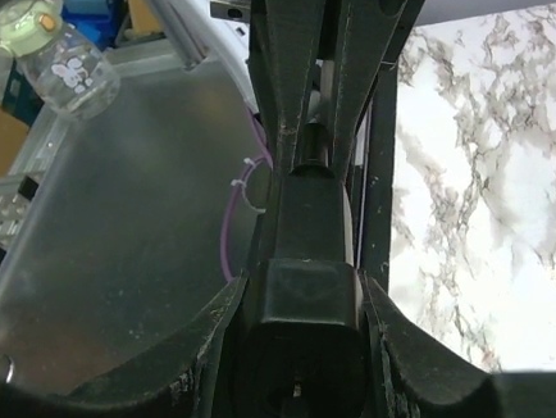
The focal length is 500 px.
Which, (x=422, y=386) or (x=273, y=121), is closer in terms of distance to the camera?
(x=422, y=386)

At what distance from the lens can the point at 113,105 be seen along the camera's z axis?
0.856 meters

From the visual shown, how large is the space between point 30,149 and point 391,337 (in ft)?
2.940

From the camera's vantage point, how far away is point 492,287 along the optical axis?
45.6cm

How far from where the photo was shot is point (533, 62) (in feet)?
1.924

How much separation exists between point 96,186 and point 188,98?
0.190 m

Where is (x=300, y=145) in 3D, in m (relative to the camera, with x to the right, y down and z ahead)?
(0.007, -0.020, 0.158)

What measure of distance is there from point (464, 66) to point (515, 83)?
0.239 feet

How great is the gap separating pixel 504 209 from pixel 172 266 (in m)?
0.382

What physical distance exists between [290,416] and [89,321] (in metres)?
0.577

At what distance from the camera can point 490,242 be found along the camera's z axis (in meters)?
0.482

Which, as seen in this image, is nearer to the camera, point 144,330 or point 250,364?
point 250,364

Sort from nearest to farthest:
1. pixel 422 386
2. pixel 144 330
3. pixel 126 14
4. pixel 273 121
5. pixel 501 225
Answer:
pixel 422 386
pixel 273 121
pixel 501 225
pixel 144 330
pixel 126 14

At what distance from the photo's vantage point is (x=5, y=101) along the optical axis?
2.279 m

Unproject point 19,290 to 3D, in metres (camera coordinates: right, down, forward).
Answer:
(-0.337, 0.107, 0.688)

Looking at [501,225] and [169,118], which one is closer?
[501,225]

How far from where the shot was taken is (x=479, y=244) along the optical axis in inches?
19.12

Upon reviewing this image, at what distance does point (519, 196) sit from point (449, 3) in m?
0.338

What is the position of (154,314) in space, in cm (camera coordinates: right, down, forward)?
(-13.9, 12.1, 58.4)

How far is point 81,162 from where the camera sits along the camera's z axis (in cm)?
79.9

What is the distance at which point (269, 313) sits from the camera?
3.84 inches

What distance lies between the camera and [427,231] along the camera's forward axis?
515mm

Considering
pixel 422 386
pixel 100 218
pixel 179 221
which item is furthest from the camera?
pixel 100 218
